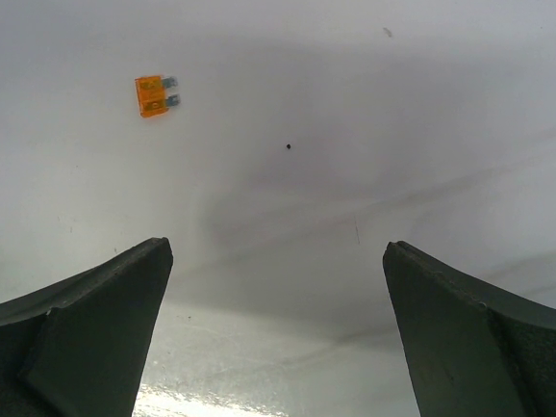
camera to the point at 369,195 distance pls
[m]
0.171
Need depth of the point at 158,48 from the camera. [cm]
18.4
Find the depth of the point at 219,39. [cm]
18.2
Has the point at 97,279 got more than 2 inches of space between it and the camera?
yes
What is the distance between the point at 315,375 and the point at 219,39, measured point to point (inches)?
6.4
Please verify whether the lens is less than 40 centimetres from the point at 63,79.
yes
